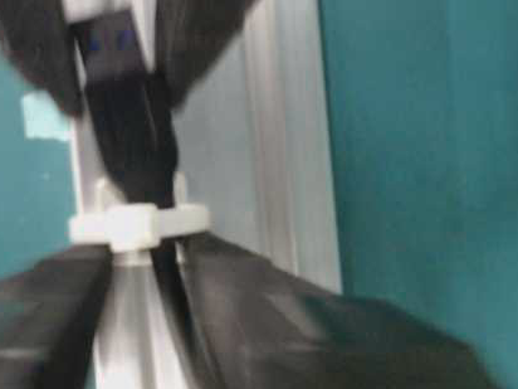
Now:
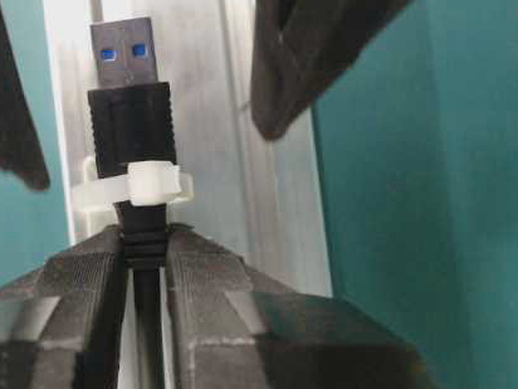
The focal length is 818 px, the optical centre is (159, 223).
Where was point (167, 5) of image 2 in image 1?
out of view
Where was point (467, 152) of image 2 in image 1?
out of view
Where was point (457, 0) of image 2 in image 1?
out of view
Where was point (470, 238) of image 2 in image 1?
out of view
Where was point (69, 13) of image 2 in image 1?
out of view
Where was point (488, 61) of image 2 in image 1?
out of view
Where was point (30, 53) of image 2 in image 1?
out of view
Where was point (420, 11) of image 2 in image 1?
out of view
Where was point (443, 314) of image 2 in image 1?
out of view
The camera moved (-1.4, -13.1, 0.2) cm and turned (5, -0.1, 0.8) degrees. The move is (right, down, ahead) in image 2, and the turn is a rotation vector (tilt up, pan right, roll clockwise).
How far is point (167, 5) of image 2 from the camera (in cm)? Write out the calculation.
In image 1: out of view, so can't triangulate
Depth ≈ 19.5 cm
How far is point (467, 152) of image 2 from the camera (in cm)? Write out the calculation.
In image 1: out of view, so can't triangulate
Depth ≈ 22.2 cm
